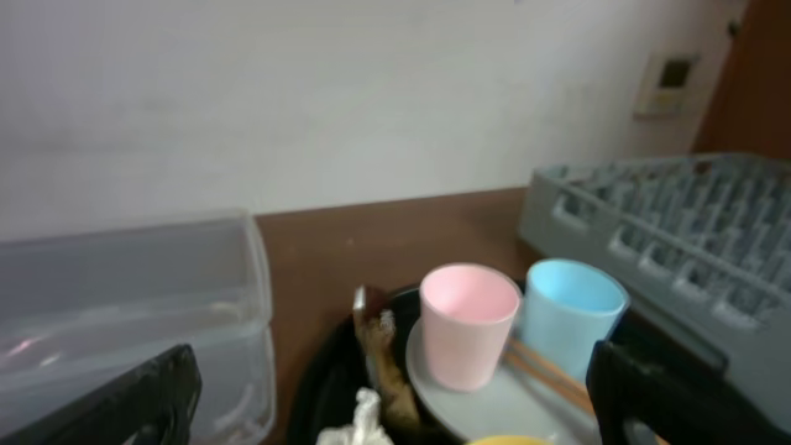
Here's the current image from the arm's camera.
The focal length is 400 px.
Looking at the image, does the pink cup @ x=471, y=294 sit to the right of the end effector? Answer in JSON. Answer: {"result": true}
Does the TCP fall short of the pink cup after 100 mm along its heading? Answer in JSON. Answer: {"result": true}
